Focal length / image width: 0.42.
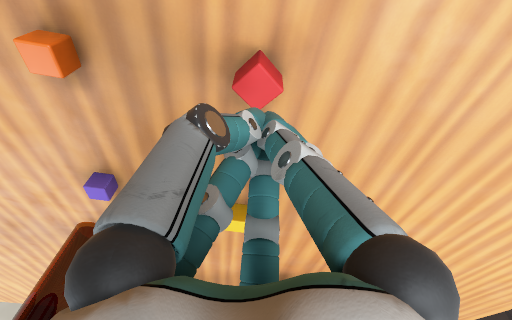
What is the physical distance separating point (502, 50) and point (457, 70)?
29 mm

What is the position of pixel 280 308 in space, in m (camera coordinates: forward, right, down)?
(0.034, 0.004, 0.022)

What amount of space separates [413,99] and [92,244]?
25.2 cm

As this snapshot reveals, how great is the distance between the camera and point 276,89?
0.579 ft

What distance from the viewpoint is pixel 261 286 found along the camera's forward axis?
0.152 feet

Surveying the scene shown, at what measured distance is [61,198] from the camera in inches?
13.52

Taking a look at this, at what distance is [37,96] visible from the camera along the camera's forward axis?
22.4 centimetres

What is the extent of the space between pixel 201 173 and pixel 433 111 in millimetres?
245

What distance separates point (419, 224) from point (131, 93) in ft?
1.40

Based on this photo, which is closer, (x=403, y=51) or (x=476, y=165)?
(x=403, y=51)

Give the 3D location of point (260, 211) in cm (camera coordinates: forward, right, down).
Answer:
(11.9, 0.2, 2.7)

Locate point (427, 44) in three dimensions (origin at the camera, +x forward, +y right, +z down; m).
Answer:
(0.177, 0.133, -0.090)

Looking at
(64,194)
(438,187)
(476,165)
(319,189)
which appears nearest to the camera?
(319,189)

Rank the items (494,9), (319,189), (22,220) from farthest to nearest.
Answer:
1. (22,220)
2. (494,9)
3. (319,189)

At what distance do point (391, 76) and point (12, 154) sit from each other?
1.413 ft

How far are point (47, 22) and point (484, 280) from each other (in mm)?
809

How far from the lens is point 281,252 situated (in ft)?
1.44

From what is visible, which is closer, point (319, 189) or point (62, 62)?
point (319, 189)

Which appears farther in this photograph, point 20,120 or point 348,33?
point 20,120

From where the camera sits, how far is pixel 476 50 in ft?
0.59

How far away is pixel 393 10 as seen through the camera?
0.535ft

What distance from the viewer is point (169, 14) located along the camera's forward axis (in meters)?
0.17

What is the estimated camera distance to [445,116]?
0.722ft
